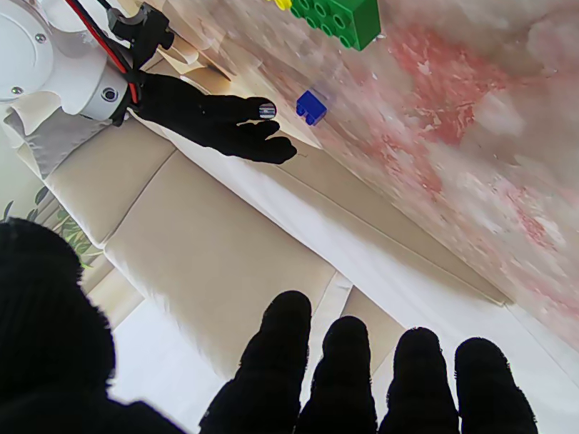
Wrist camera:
Which of these two is further from the camera: the point at 109,300, the point at 93,101?
The point at 109,300.
The point at 41,169 is how far from the camera?
Roughly 0.747m.
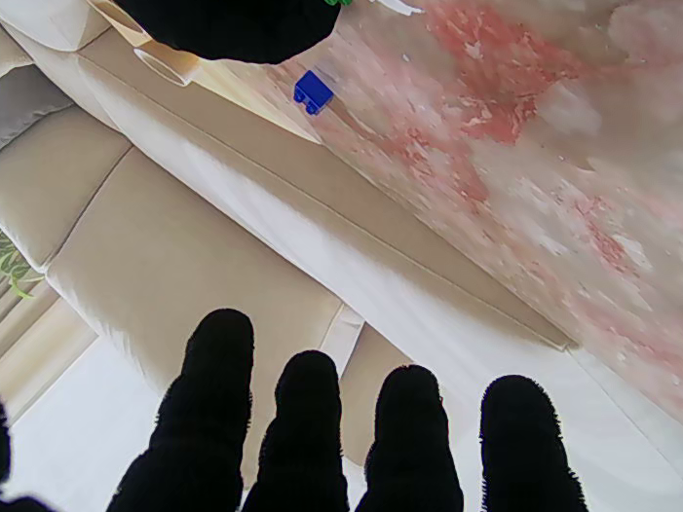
Which of these two is further from the camera: the point at 23,458, the point at 461,79?
The point at 23,458.
The point at 336,287 is how far from the camera?
Roughly 0.588m.
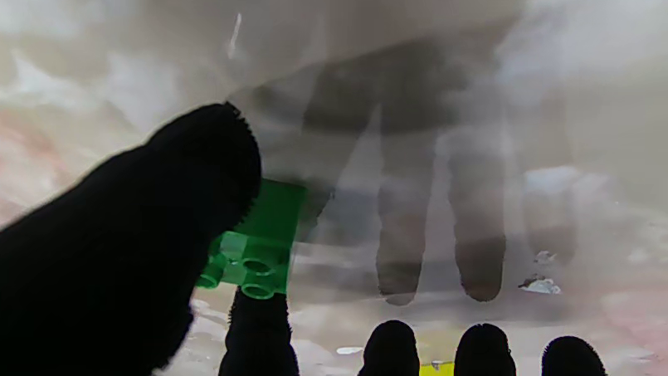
Which of these two is further from the camera: the point at 518,82, the point at 491,318?
The point at 491,318.
The point at 618,111 is how far from the camera?
Roughly 0.094m.
